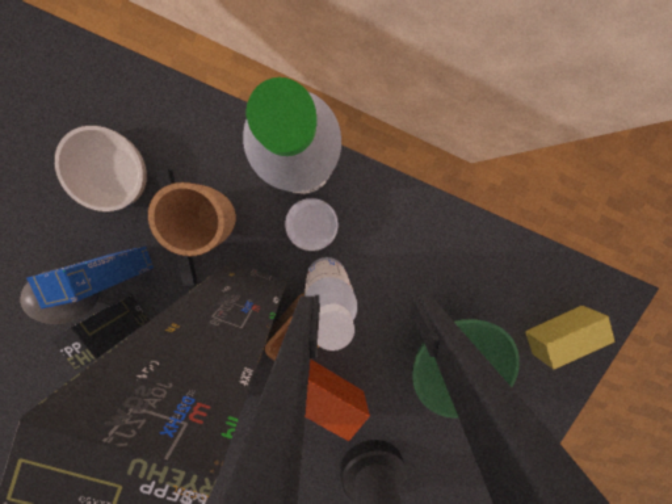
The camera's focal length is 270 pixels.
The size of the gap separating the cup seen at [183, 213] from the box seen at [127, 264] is 5 centimeters.
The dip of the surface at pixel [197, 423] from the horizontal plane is 90 deg.
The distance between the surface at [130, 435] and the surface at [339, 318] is 12 centimeters.
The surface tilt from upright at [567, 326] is 1 deg.
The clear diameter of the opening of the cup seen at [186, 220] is 5 centimeters.
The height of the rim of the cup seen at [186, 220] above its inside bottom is 7 centimeters.
